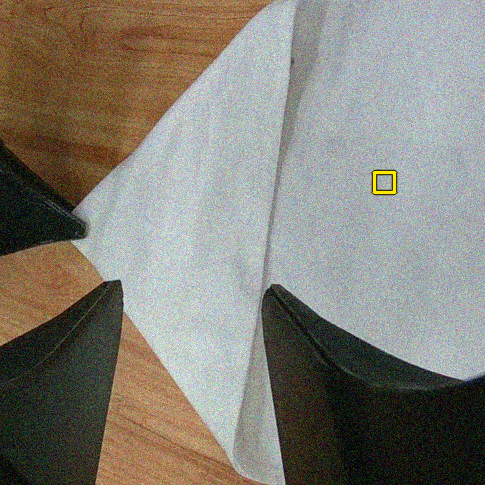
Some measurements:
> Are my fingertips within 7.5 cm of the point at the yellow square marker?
no
